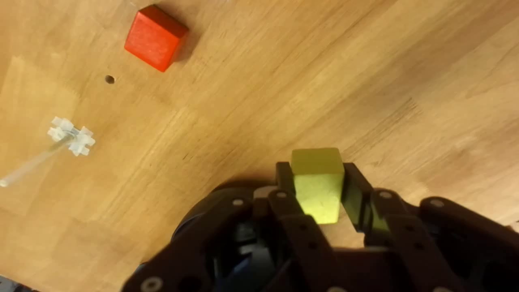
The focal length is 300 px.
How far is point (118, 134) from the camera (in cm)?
33.7
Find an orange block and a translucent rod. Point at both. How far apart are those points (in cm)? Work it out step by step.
Orange block: at (157, 33), depth ≈ 23.8 cm
Translucent rod: at (29, 165), depth ≈ 28.5 cm
Offset in the image plane ≈ 17.6 cm
Depth offset = 28.5 − 23.8 = 4.7 cm
Total distance = √(offset in the image plane² + depth offset²) = √(17.6² + 4.7²) = 18.2 cm
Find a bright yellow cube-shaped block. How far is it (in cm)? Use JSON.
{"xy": [318, 168], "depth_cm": 15.3}
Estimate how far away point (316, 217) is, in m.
0.165
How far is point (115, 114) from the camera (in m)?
0.322
